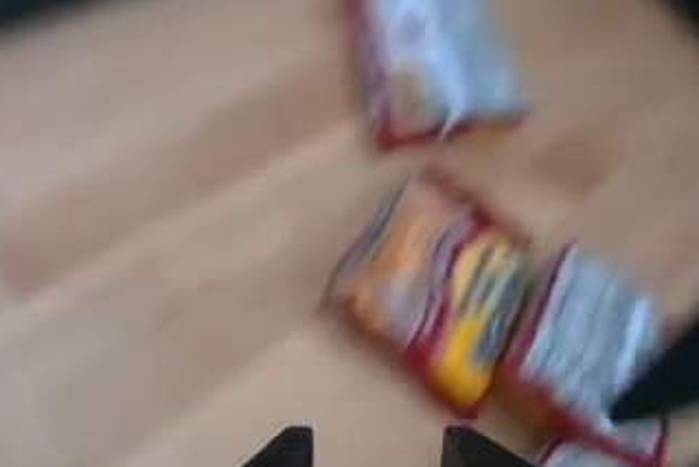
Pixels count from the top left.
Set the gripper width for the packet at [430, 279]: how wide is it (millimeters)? Approx. 103 millimeters
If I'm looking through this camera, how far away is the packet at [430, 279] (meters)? Approx. 0.402 meters
